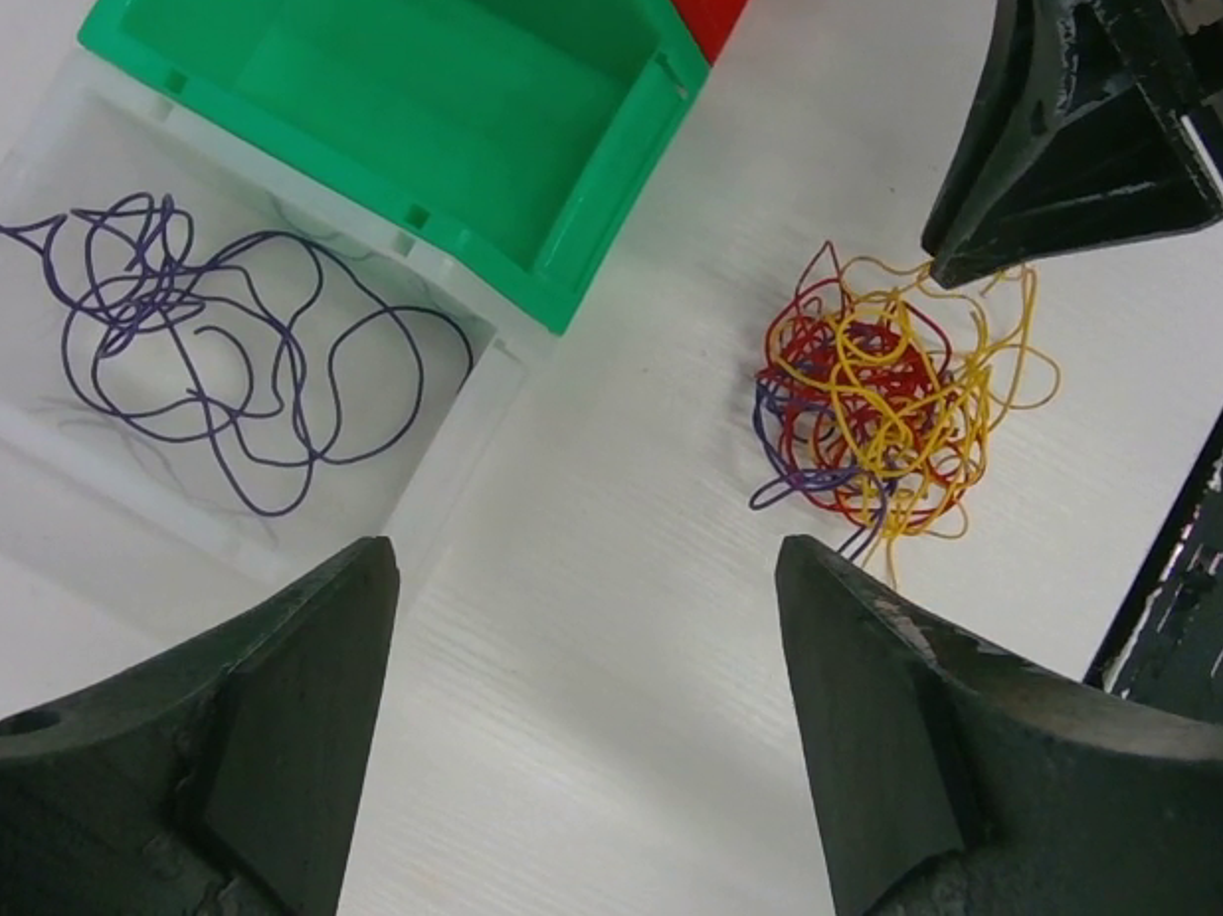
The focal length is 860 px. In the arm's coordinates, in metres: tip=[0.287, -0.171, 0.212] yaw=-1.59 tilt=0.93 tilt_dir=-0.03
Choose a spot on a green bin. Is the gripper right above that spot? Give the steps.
Green bin: pixel (396, 86)
Going straight down, the gripper lands at: (582, 512)
Gap right in the image ≈ -0.075 m
Gap up in the image ≈ 0.177 m
Image right, in the arm's axes = (cos(yaw), sin(yaw)) = (cos(-1.59), sin(-1.59)) = (-0.019, -1.000)
Image up, in the arm's axes = (-sin(yaw), cos(yaw)) = (1.000, -0.019)
Move = gap right × image right + gap up × image up = -0.075 × (-0.019, -1.000) + 0.177 × (1.000, -0.019) = (0.178, 0.072) m
Target = tip + move = (0.287, -0.171) + (0.178, 0.072) = (0.465, -0.099) m
Distance to move = √(0.178² + 0.072²) = 0.192 m
Lined up (within 0.02 m)? 0.192 ≥ 0.02, so no
